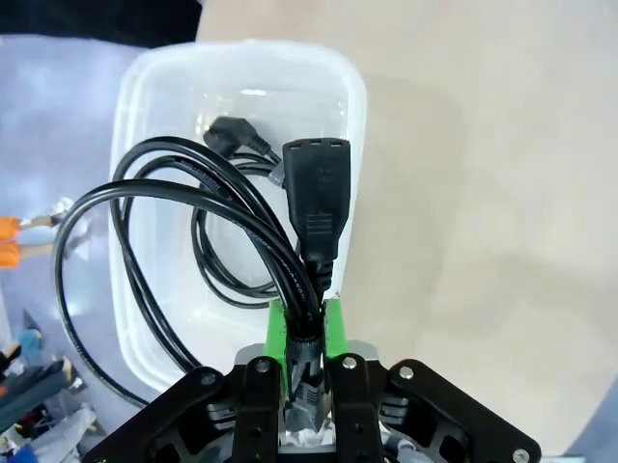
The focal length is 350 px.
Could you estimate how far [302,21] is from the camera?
31.1cm

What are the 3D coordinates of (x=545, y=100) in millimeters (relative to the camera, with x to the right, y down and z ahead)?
(228, -131, 262)

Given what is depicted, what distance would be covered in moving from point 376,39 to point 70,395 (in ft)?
10.504

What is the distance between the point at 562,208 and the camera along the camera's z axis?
0.281 metres

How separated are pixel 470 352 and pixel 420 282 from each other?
0.338 feet

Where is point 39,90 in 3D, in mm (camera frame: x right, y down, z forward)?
(-1689, -931, 1596)

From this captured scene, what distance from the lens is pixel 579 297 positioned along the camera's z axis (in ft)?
0.956

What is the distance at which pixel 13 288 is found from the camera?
7.295 ft

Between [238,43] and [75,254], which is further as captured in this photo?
[75,254]

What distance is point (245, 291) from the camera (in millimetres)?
364

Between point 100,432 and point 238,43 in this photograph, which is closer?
point 238,43

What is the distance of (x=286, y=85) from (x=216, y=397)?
0.284 m

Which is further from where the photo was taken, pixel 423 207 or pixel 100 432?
pixel 100 432

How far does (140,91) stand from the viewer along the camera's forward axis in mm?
268

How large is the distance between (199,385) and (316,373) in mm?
56

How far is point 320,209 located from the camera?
0.122m

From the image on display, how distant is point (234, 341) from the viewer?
0.409 meters
